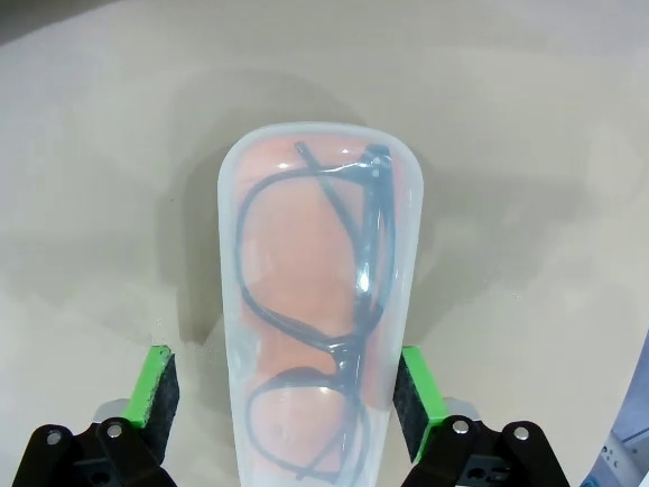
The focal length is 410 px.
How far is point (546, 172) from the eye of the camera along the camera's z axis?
0.474 feet

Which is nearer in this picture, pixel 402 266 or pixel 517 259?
pixel 402 266

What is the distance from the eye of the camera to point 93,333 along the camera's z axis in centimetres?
15.3

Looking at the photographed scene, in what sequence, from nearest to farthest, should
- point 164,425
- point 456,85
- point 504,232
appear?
point 164,425
point 456,85
point 504,232

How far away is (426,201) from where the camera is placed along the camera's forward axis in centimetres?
14.5

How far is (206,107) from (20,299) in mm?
121

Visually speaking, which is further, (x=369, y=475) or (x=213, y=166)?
(x=369, y=475)

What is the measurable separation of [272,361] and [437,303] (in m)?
0.070

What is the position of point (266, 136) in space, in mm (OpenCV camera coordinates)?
(-19, -34, 126)

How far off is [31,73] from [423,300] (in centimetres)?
17.9

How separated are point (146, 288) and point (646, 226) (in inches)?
9.18

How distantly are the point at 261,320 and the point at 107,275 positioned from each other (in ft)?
0.222

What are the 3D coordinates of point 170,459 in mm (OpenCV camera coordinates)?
(-80, 113, 182)

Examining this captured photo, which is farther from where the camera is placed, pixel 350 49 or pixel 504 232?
pixel 504 232

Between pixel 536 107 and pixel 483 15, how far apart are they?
0.132 feet

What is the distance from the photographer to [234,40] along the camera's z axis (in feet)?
0.397

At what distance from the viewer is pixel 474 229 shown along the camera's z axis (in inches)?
5.92

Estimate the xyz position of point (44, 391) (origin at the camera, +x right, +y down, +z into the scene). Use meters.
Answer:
(-0.143, 0.075, 0.162)

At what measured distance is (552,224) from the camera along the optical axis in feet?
0.501

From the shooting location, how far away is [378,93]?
0.131 m

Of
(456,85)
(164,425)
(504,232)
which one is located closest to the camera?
(164,425)

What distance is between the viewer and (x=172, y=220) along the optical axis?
0.140 metres

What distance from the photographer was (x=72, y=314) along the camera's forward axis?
0.490ft
